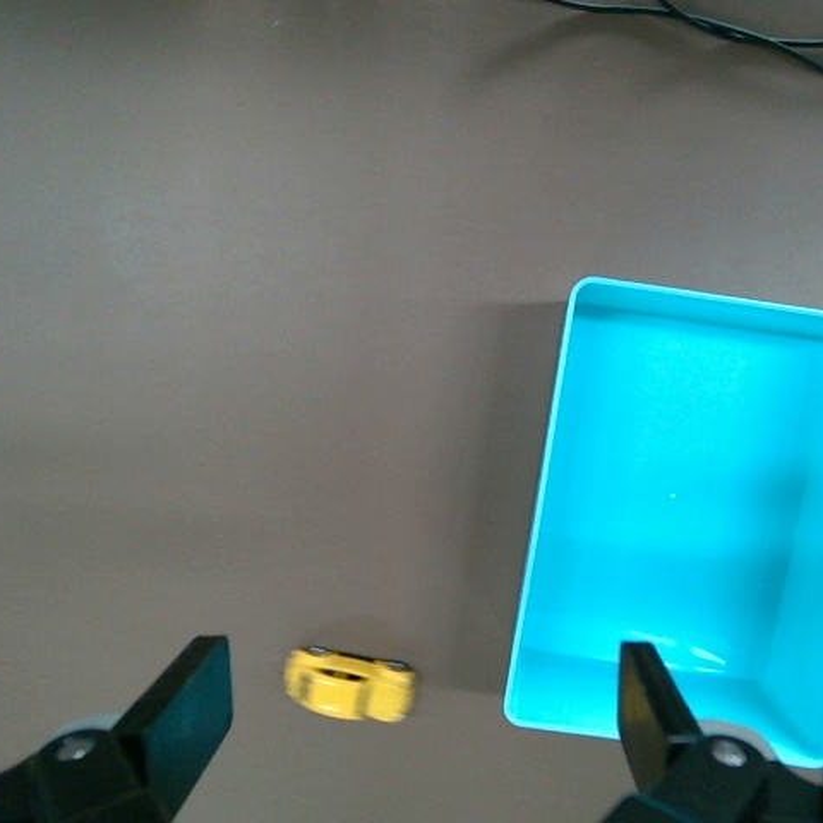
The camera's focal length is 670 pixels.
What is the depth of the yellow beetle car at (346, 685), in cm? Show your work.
Real span: about 11.2 cm
Opposite edges: (285, 674), (412, 697)
Span in pixels = sqrt((412 - 285)^2 + (697 - 674)^2) = 129 px
Depth = focal length * real span / span in pixels = 670 * 11.2 / 129 = 58.2 cm
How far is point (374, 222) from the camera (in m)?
0.537
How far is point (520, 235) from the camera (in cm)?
53.6
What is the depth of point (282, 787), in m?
0.598
